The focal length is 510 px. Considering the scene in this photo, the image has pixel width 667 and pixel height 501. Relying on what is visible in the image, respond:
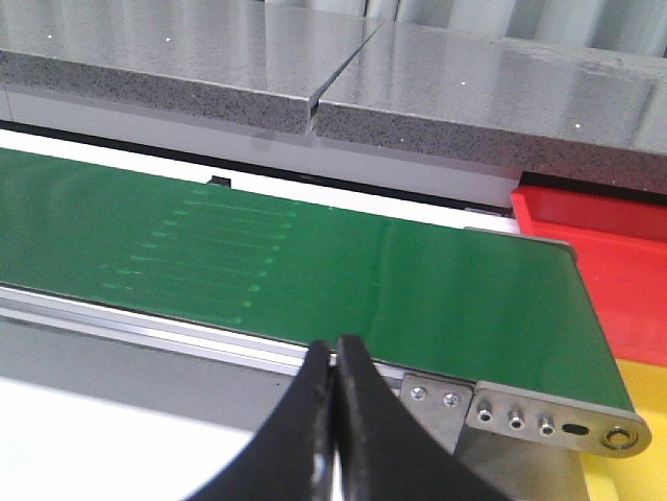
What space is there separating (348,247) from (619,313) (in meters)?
0.244

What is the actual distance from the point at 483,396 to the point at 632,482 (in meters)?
0.121

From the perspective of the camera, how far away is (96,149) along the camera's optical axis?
0.590 metres

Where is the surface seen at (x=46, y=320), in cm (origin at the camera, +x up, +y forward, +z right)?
(-4.4, 27.5, -15.1)

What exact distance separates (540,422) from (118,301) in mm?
217

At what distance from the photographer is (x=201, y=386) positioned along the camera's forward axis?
281 mm

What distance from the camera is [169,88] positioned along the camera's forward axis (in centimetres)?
53.5

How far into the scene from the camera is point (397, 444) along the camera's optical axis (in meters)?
0.074

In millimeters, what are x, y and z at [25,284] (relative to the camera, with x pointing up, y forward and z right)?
(-24, 273, -160)

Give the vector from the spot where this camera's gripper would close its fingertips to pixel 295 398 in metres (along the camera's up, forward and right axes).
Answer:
(0.004, -0.028, -0.009)

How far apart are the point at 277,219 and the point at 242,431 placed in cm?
13.9

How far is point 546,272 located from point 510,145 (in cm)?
20.2

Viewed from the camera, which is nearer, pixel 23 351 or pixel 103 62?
pixel 23 351

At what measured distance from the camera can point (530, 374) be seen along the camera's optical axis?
25.2 cm

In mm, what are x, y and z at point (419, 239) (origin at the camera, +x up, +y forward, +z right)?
(-1, 353, 61)

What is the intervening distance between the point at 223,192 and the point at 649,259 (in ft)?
1.332

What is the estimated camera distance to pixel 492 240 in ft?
1.182

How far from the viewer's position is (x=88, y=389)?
300 millimetres

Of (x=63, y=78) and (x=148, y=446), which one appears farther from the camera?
(x=63, y=78)

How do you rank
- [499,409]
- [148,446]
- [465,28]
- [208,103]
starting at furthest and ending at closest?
[465,28] > [208,103] > [148,446] > [499,409]

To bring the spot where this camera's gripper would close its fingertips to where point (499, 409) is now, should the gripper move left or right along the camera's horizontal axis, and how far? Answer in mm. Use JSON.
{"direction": "right", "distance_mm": 77}

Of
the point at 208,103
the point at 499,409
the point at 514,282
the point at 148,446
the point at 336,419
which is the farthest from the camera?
the point at 208,103

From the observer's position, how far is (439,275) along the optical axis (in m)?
0.319

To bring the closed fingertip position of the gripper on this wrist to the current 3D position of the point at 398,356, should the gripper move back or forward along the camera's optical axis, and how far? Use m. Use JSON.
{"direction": "forward", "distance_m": 0.138}

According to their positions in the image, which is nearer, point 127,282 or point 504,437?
point 504,437

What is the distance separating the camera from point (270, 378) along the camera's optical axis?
0.268 meters

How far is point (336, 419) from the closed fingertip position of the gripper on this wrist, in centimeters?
2.2
